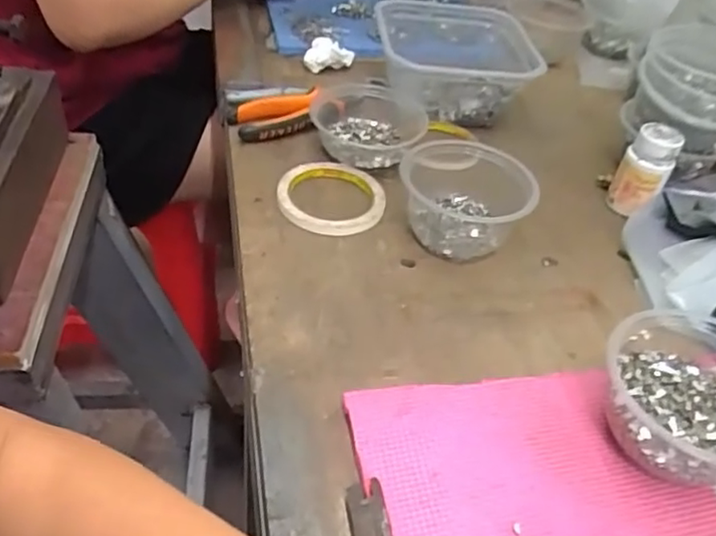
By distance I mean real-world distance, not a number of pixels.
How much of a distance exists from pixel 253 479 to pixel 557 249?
1.118ft

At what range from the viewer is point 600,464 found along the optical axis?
415 mm

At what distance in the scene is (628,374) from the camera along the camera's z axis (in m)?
0.423

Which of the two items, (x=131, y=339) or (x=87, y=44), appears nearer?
(x=87, y=44)

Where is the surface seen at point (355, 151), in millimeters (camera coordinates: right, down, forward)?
(-2, -111, 609)

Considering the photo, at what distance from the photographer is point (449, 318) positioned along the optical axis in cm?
49.6

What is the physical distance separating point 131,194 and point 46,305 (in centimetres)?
64.6

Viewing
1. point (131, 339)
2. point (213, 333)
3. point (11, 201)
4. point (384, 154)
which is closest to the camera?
point (11, 201)

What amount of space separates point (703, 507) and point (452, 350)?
18.5 cm

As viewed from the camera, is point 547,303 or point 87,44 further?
point 87,44

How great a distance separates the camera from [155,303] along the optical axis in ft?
2.773

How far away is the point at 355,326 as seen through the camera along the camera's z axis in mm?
485

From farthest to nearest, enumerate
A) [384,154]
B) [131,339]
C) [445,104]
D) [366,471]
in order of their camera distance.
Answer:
[131,339], [445,104], [384,154], [366,471]

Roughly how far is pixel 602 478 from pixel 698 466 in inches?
2.20

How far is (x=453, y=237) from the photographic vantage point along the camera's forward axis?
0.552 m

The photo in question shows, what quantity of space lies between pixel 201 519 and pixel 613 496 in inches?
9.92

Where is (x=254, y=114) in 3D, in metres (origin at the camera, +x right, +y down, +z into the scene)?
(-0.107, -0.158, 0.661)

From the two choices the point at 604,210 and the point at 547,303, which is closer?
the point at 547,303

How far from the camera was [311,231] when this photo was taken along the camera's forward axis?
1.829ft

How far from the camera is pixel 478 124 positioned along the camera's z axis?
2.341 feet

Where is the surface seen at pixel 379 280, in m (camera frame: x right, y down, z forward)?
(0.017, 0.010, 0.525)

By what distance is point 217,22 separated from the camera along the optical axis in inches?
33.44

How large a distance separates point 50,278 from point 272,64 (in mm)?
377
